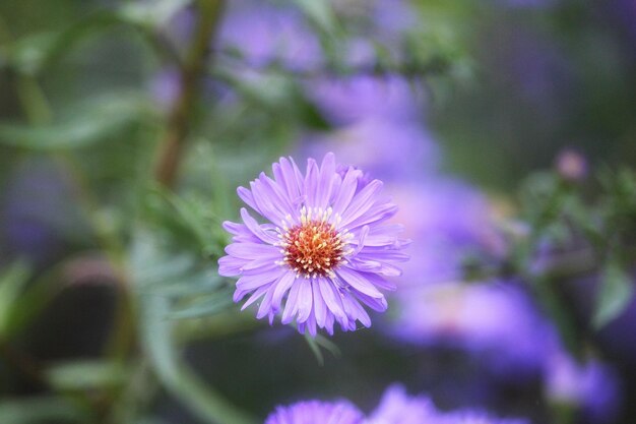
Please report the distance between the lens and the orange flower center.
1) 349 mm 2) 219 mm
2
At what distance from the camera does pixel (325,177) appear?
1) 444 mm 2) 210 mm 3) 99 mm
2
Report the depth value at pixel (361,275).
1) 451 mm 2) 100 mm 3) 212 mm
3
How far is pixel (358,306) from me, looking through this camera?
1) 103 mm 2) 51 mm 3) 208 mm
3
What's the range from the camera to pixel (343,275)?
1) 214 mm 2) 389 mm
1
